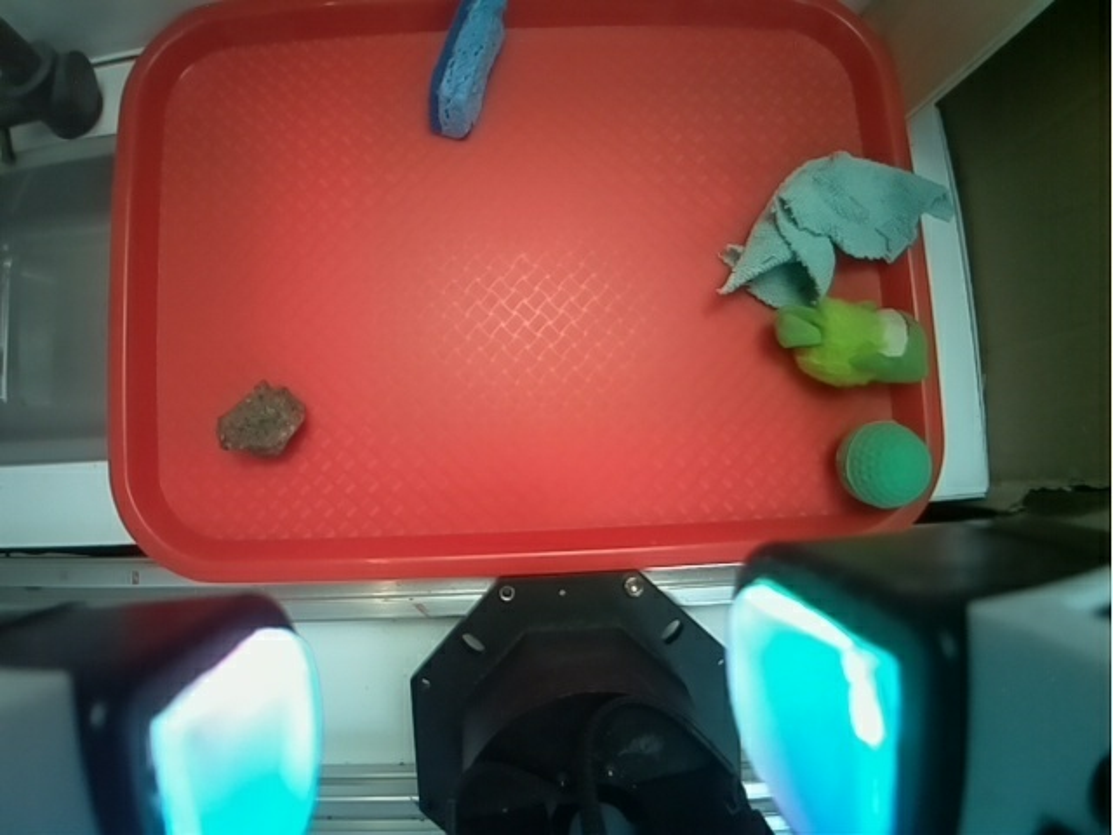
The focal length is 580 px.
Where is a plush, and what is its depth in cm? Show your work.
Position in the image: (851, 341)
Edge pixels: (779, 342), (926, 342)
Apparent span = 926 - 779 = 147 px
Physical span ≈ 6.9 cm
Depth = focal length · physical span / apparent span = 580 · 6.9 / 147 = 27.2 cm
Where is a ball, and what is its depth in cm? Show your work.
Position in the image: (884, 463)
Edge pixels: (840, 474), (931, 456)
Apparent span = √((931 - 840)² + (474 - 456)²) = 93 px
Physical span ≈ 4.0 cm
Depth = focal length · physical span / apparent span = 580 · 4.0 / 93 = 24.9 cm
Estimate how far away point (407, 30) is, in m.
0.291
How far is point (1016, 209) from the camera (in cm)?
26.3
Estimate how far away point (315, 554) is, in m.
0.269
